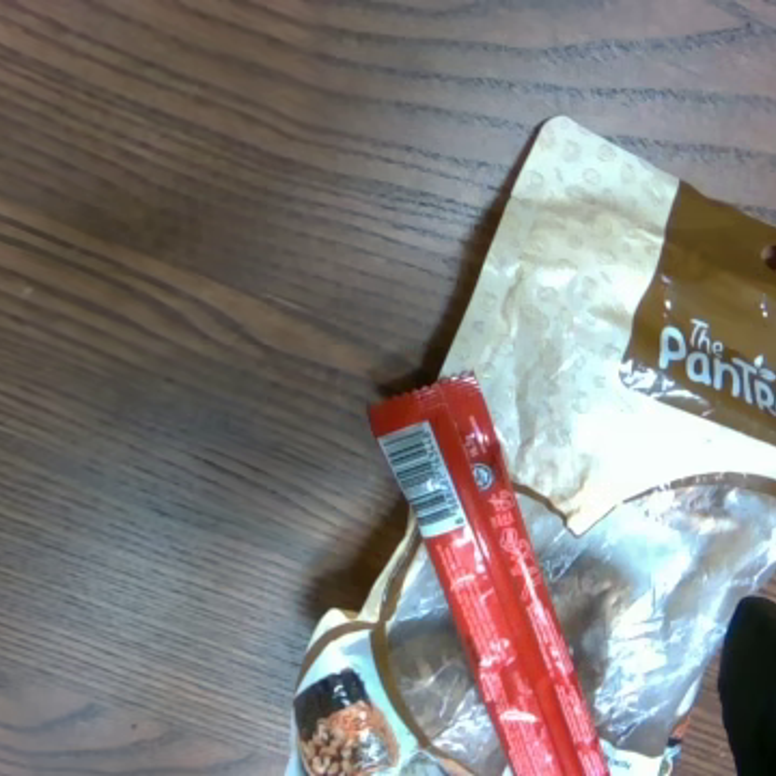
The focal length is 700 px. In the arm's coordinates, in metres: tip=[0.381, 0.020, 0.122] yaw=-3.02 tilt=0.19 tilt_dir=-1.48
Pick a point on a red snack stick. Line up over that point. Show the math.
Red snack stick: at (434, 430)
Going straight down, the gripper lands at: (333, 390)
Offset right in the picture ≈ 0.028 m
Offset up in the picture ≈ -0.006 m
Picture right, in the arm's axes = (cos(yaw), sin(yaw)) = (cos(-3.02), sin(-3.02)) = (-0.993, -0.121)
Picture up, in the arm's axes = (-sin(yaw), cos(yaw)) = (0.121, -0.993)
Move = offset right × picture right + offset up × picture up = 0.028 × (-0.993, -0.121) + (-0.006) × (0.121, -0.993) = (-0.029, 0.003) m
Goal = tip + move = (0.381, 0.020) + (-0.029, 0.003) = (0.352, 0.023) m
Distance to move = √((-0.029)² + 0.003²) = 0.029 m
Lined up before the move (within 0.02 m)? 0.029 ≥ 0.02, so no
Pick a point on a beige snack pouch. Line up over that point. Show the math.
Beige snack pouch: at (721, 378)
Going straight down, the gripper lands at: (333, 390)
Offset right in the picture ≈ 0.107 m
Offset up in the picture ≈ 0.011 m
Picture right, in the arm's axes = (cos(yaw), sin(yaw)) = (cos(-3.02), sin(-3.02)) = (-0.993, -0.121)
Picture up, in the arm's axes = (-sin(yaw), cos(yaw)) = (0.121, -0.993)
Move = offset right × picture right + offset up × picture up = 0.107 × (-0.993, -0.121) + 0.011 × (0.121, -0.993) = (-0.105, -0.024) m
Goal = tip + move = (0.381, 0.020) + (-0.105, -0.024) = (0.276, -0.004) m
Distance to move = √((-0.105)² + (-0.024)²) = 0.108 m
Lined up before the move (within 0.02 m)? 0.108 ≥ 0.02, so no
